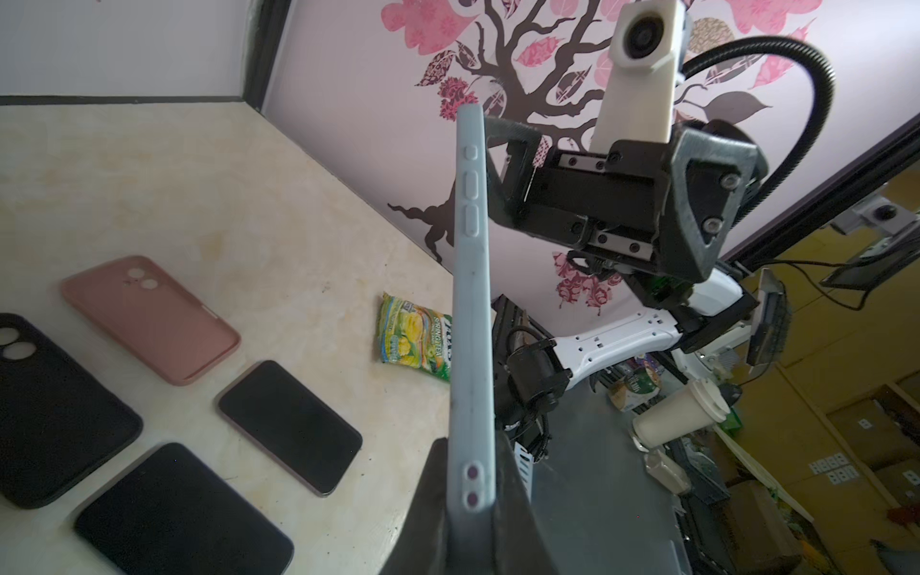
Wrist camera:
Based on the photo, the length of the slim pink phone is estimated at 15 cm.
